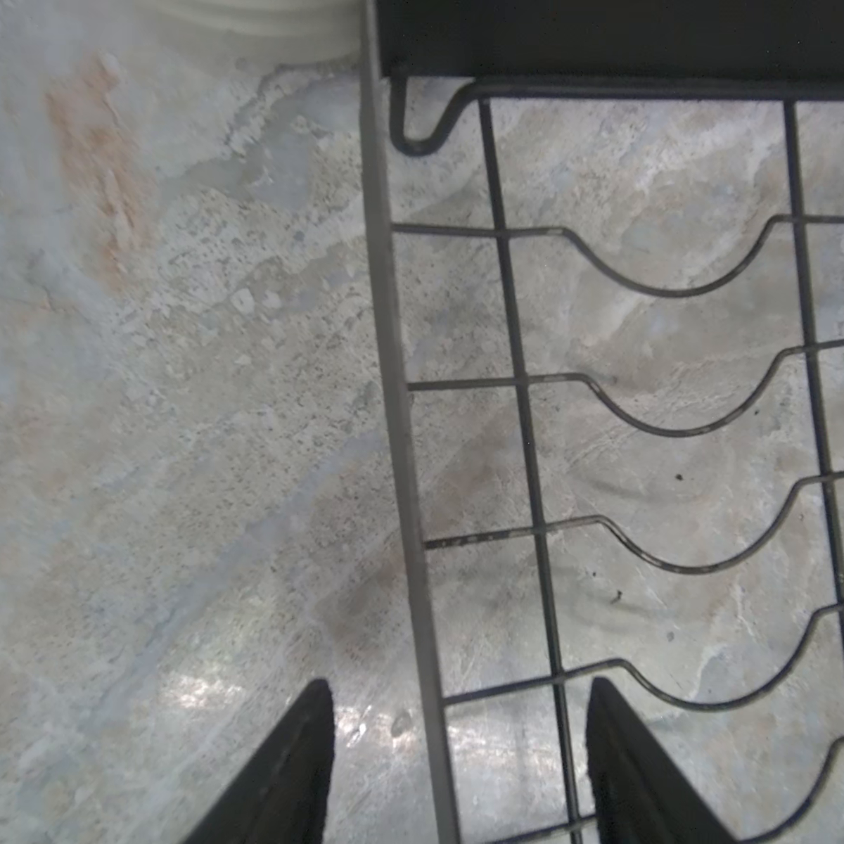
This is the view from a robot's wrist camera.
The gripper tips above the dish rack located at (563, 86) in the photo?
no
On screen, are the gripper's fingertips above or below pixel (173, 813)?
above
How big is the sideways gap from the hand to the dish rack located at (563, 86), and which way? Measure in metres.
0.034 to the right
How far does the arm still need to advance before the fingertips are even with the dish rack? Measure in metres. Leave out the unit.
0.115
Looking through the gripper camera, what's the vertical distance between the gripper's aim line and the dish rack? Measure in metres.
0.112 up
